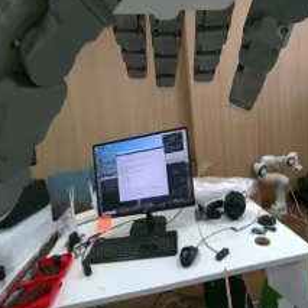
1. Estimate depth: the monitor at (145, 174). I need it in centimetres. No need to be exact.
109 centimetres.
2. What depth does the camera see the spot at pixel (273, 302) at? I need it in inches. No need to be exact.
48 inches.
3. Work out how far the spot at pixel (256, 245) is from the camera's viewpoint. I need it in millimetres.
826 millimetres.
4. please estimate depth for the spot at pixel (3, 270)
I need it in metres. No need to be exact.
0.90 metres.
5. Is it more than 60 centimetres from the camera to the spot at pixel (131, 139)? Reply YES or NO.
YES.
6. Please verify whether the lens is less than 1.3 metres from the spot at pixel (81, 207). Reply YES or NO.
NO.
